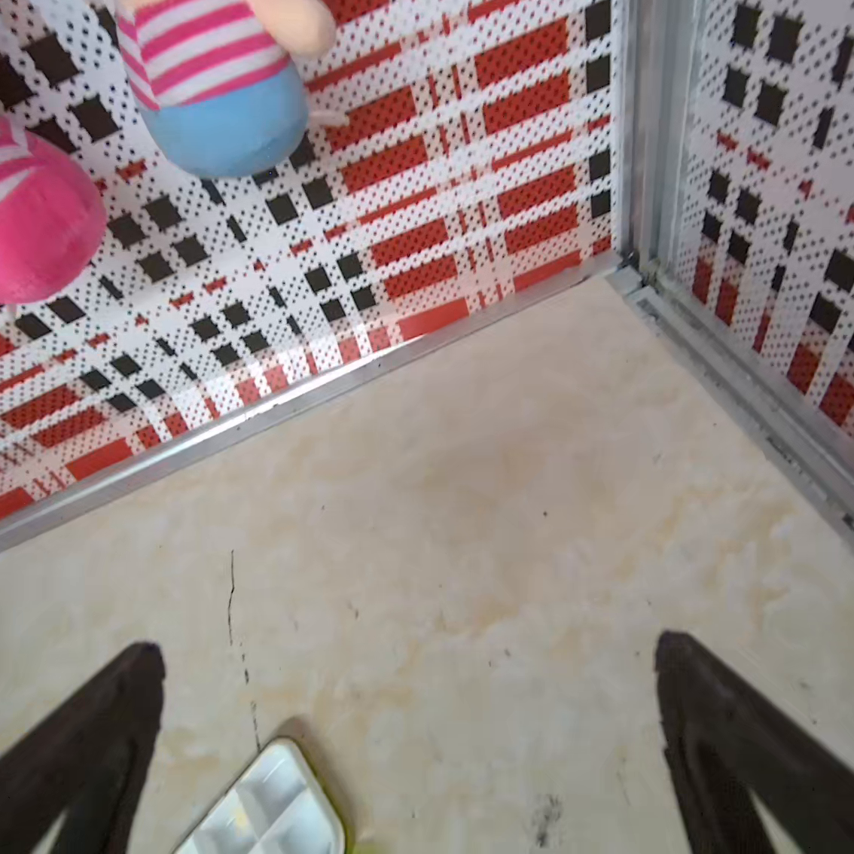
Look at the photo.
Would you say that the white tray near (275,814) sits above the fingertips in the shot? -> No.
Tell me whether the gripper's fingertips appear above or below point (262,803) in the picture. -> Above.
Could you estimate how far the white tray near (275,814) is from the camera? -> 262 mm.
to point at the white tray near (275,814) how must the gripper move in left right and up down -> Left by 67 mm, down by 211 mm.
